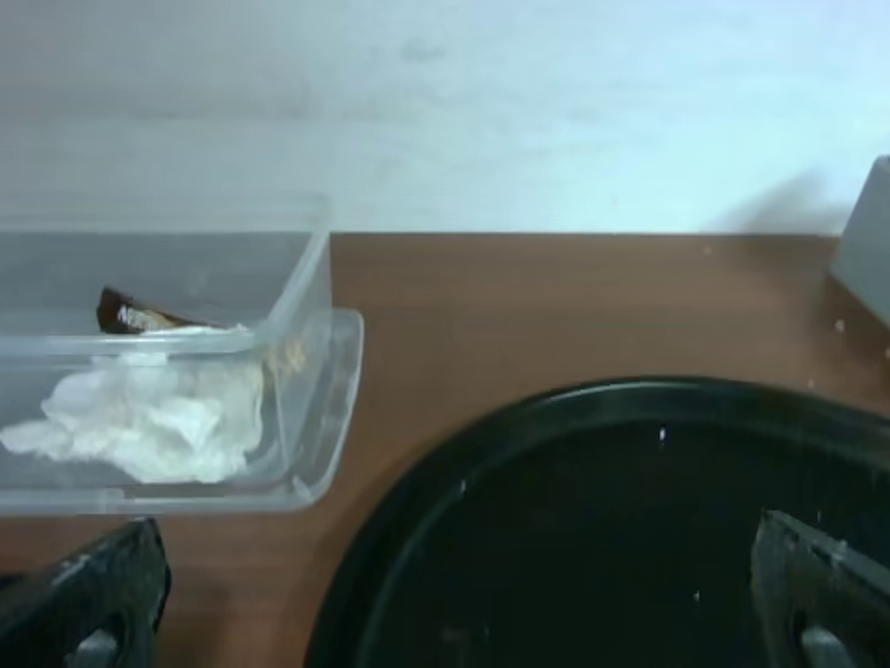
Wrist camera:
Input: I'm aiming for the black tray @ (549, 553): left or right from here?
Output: right
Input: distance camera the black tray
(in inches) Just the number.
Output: 11
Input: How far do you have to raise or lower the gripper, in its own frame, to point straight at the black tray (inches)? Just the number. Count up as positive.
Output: -6
